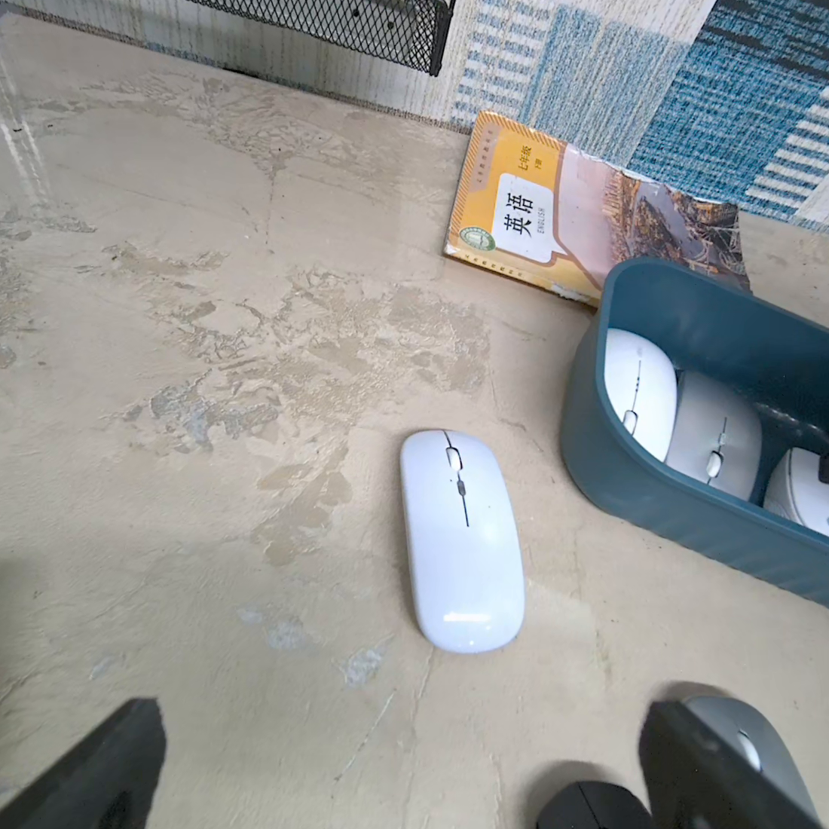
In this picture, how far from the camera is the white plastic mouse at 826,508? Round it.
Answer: I'd say 28 cm.
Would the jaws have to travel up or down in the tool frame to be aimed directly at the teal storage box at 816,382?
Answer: To aim directly at the teal storage box at 816,382, the end effector must shift, in its own frame, down.
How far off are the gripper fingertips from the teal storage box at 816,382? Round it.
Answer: 38 cm.
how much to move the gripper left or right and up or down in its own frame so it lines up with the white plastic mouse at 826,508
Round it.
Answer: Shift 23 cm to the right and 7 cm down.
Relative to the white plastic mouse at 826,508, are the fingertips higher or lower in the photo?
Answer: The fingertips are lower in the photo.
